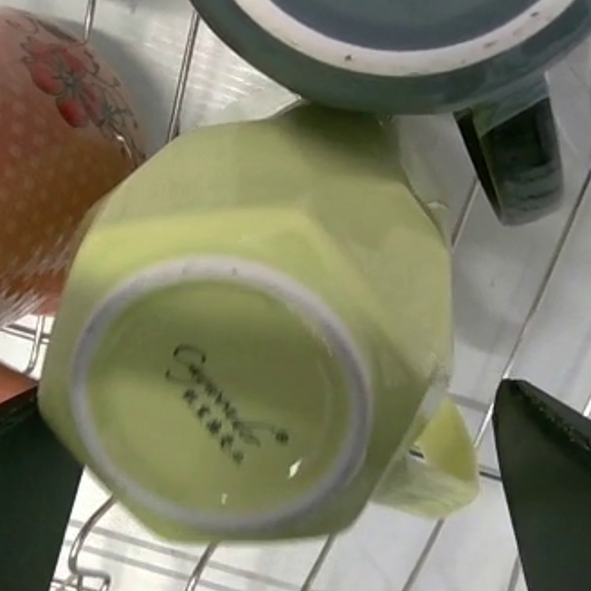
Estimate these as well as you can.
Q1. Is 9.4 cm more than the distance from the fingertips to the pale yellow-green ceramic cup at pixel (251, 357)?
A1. yes

